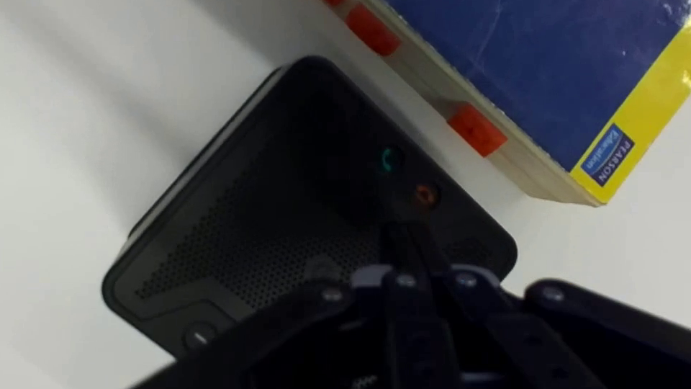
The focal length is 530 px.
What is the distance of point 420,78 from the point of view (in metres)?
0.25

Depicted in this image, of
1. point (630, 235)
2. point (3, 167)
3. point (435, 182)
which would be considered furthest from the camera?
point (630, 235)

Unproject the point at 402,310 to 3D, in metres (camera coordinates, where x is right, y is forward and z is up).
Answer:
(0.012, 0.111, -0.024)

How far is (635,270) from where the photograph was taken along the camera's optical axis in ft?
1.05

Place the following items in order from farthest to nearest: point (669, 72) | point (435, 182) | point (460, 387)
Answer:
point (669, 72) > point (435, 182) > point (460, 387)

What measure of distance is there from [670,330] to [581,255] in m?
0.21

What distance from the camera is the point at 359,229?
201 mm

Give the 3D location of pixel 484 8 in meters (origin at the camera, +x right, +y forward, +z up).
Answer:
(0.058, 0.228, 0.078)

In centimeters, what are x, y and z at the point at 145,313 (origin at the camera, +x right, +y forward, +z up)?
(-7.2, 18.6, -4.3)

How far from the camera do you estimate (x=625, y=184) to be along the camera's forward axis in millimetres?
309

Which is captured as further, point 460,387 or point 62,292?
point 62,292

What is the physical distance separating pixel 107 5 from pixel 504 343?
0.731ft

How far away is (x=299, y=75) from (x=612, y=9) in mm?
148

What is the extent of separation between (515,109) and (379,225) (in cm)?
8.5

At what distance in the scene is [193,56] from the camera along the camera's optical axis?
0.24m

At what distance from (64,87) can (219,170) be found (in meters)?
0.10

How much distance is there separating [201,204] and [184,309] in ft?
0.13

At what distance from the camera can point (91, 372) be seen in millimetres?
253

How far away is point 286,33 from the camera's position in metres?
0.25

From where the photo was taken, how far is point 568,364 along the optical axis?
0.09m

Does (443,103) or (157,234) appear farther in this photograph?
(443,103)

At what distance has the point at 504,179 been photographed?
0.29 metres

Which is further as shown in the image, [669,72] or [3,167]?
[669,72]
